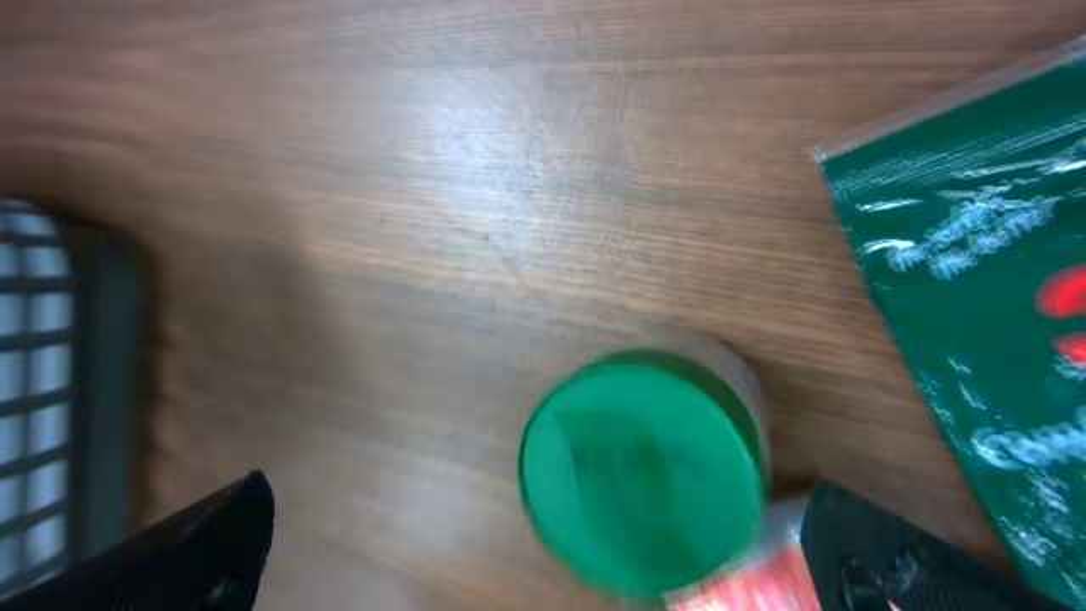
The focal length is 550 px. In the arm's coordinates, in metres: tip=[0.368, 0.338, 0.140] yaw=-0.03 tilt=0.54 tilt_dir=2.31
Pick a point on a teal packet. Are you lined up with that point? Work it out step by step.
Teal packet: at (956, 179)
Where the gripper would land: (628, 418)
Offset right in the picture ≈ 0.090 m
Offset up in the picture ≈ 0.072 m
Picture right, in the arm's axes = (cos(yaw), sin(yaw)) = (cos(-0.03), sin(-0.03)) = (1.000, -0.030)
Picture up, in the arm's axes = (-sin(yaw), cos(yaw)) = (0.030, 1.000)
Move = offset right * picture right + offset up * picture up = 0.090 * (1.000, -0.030) + 0.072 * (0.030, 1.000) = (0.092, 0.069) m
Target = tip + move = (0.368, 0.338) + (0.092, 0.069) = (0.460, 0.407) m
Distance to move = sqrt(0.092^2 + 0.069^2) = 0.115 m
Lined up (within 0.02 m)? 0.115 >= 0.02, so no
